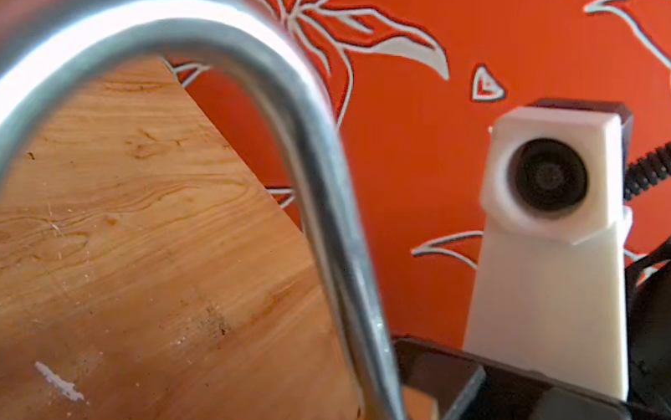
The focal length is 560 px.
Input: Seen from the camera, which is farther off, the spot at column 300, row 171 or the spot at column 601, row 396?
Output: The spot at column 601, row 396
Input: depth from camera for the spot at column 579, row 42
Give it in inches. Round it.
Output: Approx. 24 in
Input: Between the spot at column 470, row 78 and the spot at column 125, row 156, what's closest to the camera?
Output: The spot at column 125, row 156
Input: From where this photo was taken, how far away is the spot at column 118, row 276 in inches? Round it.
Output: Approx. 14 in
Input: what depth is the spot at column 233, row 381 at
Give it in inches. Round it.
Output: Approx. 15 in
